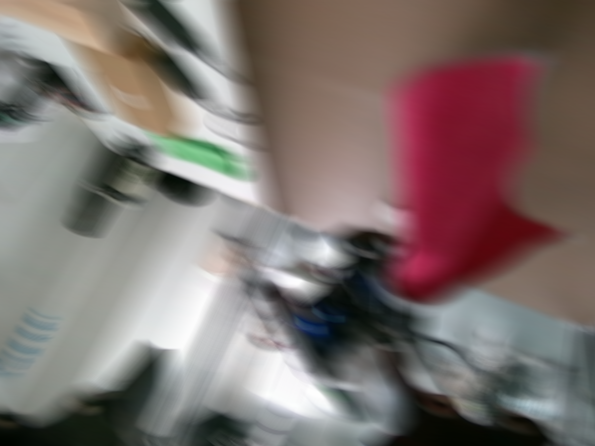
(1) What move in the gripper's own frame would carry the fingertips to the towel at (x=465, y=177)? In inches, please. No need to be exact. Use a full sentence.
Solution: Expressed in the hand's own frame, the displacement to the towel at (x=465, y=177) is 7 inches right, 3 inches up and 8 inches forward.
